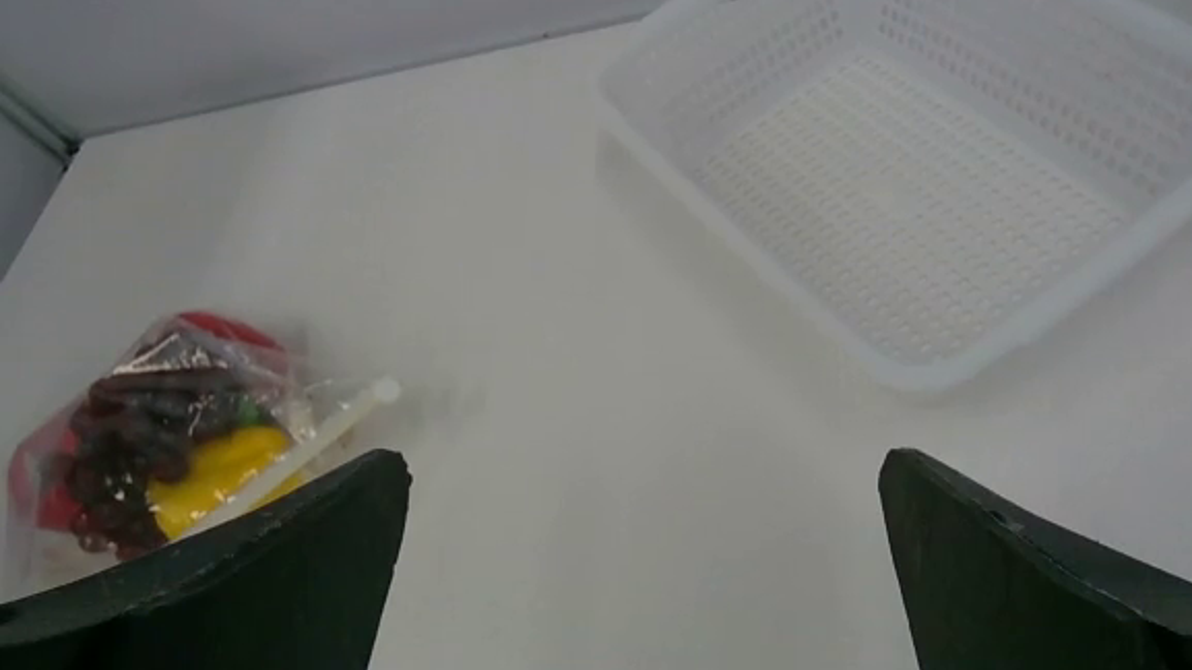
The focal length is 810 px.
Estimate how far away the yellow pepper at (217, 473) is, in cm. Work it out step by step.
True size ≈ 3.9 cm
Edge pixels: (197, 446), (233, 494)
Size in pixels = √((233 - 197)² + (494 - 446)²) = 60 px
Distance = focal length · true size / size in pixels = 810 · 3.9 / 60 = 52.6 cm
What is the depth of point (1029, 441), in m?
0.445
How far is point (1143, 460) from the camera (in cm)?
42.4
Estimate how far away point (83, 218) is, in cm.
83.5
